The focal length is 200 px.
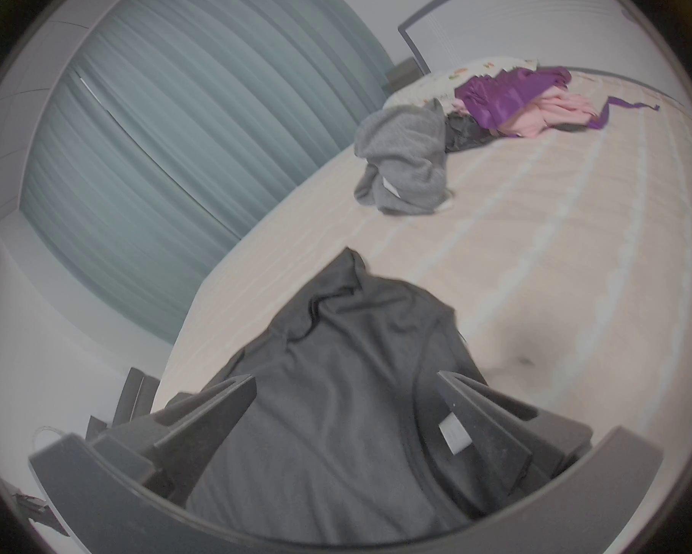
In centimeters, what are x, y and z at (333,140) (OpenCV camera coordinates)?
(-8.1, -92.6, 118.1)

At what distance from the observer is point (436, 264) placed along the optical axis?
18.7 cm

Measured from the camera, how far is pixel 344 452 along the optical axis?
12.2 centimetres

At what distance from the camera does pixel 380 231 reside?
275 mm

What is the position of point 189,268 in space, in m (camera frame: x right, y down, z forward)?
(-1.309, -0.078, 1.367)

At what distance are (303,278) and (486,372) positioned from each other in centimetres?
27.6

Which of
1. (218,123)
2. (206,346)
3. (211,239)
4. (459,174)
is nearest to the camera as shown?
(459,174)

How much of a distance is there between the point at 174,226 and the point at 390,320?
1.708m

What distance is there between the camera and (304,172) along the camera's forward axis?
1.252 meters

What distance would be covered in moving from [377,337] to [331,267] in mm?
121

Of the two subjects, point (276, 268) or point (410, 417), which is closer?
point (410, 417)

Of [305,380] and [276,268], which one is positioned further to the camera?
[276,268]

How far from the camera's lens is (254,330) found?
0.315 metres

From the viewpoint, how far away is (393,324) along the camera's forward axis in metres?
0.170

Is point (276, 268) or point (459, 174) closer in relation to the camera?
point (459, 174)

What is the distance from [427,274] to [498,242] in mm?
75

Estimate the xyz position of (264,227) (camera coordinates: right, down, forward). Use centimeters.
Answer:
(-37.2, -22.6, 84.5)

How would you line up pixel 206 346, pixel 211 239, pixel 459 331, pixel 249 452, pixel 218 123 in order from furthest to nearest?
pixel 211 239 > pixel 218 123 > pixel 206 346 > pixel 249 452 > pixel 459 331

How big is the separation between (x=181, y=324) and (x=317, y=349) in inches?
88.56

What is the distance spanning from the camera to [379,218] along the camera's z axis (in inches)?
11.74

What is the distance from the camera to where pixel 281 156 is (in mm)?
1152

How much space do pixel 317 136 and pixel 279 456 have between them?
59.00 inches

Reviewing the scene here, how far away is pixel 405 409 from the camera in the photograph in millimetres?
122
